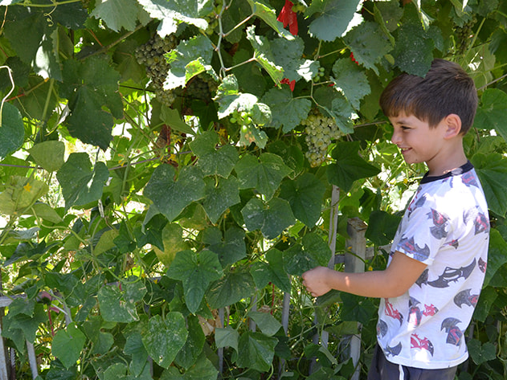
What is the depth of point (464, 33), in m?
1.643
